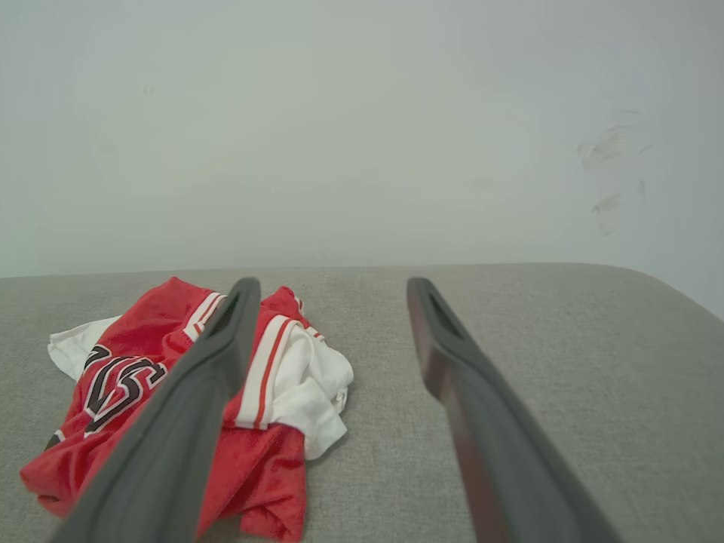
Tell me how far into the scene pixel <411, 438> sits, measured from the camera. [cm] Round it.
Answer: Looks like 25 centimeters.
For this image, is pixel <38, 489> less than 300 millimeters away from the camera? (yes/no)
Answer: Yes
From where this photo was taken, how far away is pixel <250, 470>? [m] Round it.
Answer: Its depth is about 0.19 meters.
